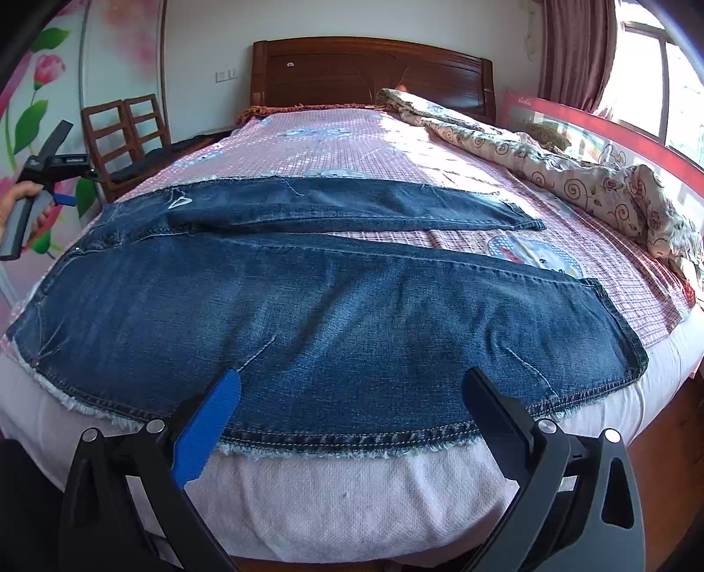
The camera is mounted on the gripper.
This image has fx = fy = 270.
shallower of the bed @ <433, 158> and the crumpled flowery quilt @ <572, 176>: crumpled flowery quilt
shallower of the surface at <331, 426> and the surface at <335, 252>: surface at <331, 426>
shallower of the surface at <364, 222> and the surface at <393, 350>: surface at <393, 350>
